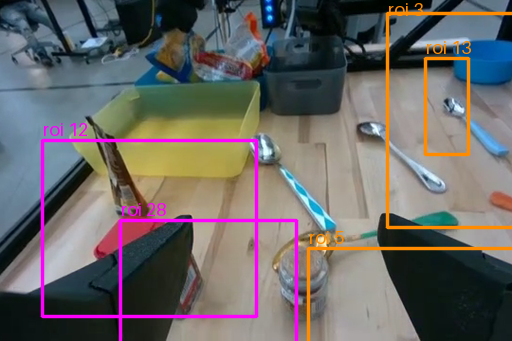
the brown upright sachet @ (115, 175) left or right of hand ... Left.
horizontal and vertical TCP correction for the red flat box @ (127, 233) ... 4.7in left, 3.1in down.
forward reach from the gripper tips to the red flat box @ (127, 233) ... 4.9in.
